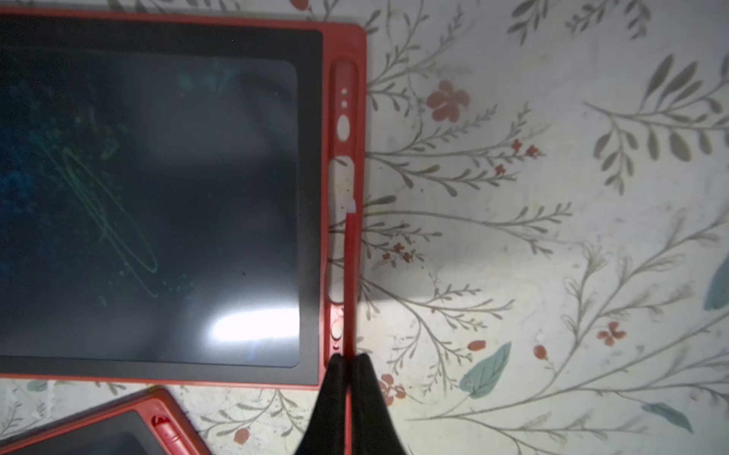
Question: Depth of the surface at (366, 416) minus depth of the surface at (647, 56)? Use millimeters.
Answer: -24

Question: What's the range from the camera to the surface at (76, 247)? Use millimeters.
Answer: 106

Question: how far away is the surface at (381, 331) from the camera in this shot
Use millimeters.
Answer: 119

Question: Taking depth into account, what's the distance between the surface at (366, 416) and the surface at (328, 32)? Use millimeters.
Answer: 111

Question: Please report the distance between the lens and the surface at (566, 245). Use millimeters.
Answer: 109

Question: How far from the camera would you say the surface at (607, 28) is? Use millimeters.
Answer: 90

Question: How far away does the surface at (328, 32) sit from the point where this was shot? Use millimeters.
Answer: 87

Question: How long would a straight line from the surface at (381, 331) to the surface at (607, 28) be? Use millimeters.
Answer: 138

